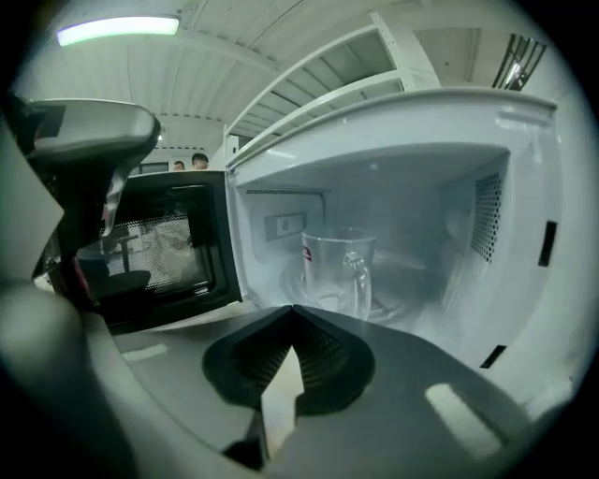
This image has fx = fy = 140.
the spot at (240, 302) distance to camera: 256 mm.
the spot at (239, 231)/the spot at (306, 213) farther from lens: The spot at (306, 213).
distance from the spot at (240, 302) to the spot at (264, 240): 136 mm.
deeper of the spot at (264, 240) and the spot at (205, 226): The spot at (264, 240).
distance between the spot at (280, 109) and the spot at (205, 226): 1607 mm.
